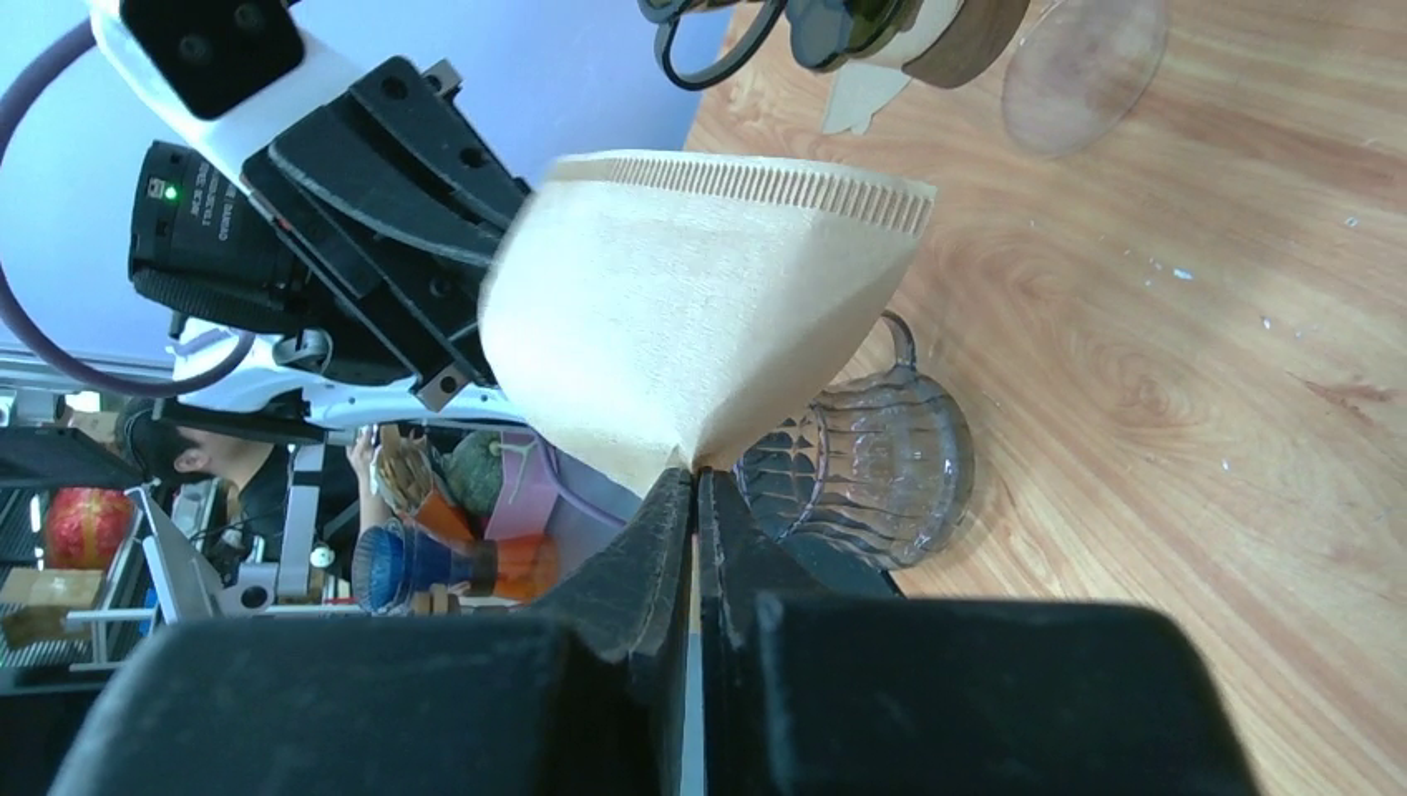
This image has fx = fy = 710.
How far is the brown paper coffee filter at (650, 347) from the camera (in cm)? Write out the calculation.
Physical span ≈ 7.9 cm
Endpoints: (584, 461), (762, 157)
Span in the image = √((762 − 584)² + (461 − 157)²) = 352 px
Distance from the camera = focal length × physical span / span in the image = 710 × 7.9 / 352 = 15.9 cm
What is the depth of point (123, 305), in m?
0.70
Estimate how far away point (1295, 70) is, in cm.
26.1
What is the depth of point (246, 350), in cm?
41.8
